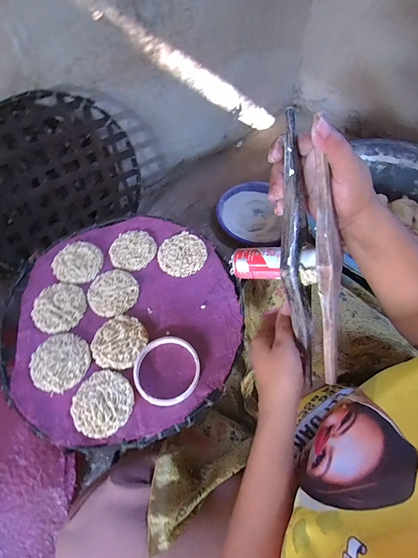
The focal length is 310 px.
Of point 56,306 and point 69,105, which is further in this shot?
point 69,105

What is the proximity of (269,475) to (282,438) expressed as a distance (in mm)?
36

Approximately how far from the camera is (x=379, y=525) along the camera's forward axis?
0.671 feet

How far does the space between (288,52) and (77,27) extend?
0.65 meters

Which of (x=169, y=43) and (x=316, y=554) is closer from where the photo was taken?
(x=316, y=554)

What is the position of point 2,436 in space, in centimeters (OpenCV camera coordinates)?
(-36.4, 27.8, 54.8)

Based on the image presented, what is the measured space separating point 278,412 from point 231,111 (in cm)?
86.4

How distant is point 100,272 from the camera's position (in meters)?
0.51

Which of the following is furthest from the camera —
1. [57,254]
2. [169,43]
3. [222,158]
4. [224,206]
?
[222,158]

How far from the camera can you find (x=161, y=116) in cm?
74.6

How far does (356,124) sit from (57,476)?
1.18 m

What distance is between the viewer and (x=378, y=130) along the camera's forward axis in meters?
0.95

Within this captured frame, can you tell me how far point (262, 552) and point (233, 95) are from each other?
951mm

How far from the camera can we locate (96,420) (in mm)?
382

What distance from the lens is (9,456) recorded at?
20.78 inches

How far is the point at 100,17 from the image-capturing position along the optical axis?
52.8 centimetres

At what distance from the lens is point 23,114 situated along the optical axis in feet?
1.72

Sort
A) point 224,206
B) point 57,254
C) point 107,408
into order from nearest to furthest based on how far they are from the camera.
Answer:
point 107,408 < point 57,254 < point 224,206

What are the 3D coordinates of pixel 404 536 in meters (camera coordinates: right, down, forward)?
(0.120, 0.158, 0.191)

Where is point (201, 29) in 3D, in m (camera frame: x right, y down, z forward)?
(-0.016, -0.548, 0.683)

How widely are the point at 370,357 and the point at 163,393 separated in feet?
0.94

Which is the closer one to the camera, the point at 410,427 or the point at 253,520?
the point at 410,427

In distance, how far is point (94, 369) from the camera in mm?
423
